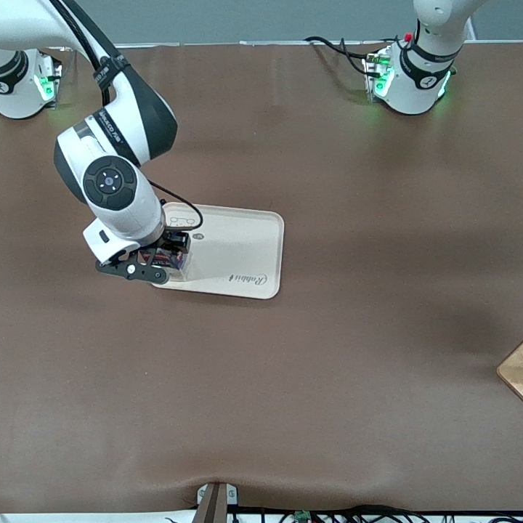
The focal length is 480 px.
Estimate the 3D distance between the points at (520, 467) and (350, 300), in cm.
46.4
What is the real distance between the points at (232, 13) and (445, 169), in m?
1.674
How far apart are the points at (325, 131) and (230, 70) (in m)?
0.316
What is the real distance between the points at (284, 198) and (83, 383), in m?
0.640
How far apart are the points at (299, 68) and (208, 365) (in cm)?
85.2
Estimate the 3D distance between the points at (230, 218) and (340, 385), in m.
0.457
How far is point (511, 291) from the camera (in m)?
1.096
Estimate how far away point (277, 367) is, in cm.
103.9
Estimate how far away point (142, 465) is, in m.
0.974
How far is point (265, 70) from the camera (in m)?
1.312
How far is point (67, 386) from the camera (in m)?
1.041
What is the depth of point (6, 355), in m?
1.069
